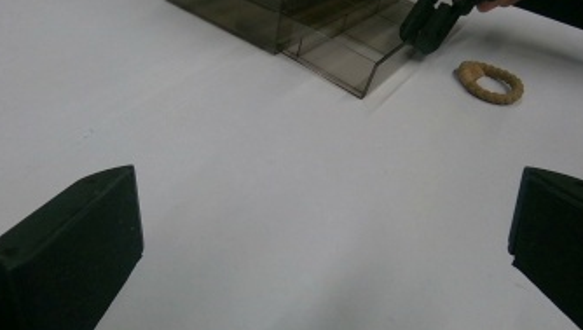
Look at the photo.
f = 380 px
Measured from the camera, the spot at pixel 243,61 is 0.30 metres away.
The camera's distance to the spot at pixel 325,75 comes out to 0.30 metres.
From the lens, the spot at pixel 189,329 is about 0.15 metres away.
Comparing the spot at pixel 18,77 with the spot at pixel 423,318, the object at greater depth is the spot at pixel 18,77.
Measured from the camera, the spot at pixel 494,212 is 0.22 metres away.
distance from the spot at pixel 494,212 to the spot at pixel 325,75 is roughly 0.15 metres
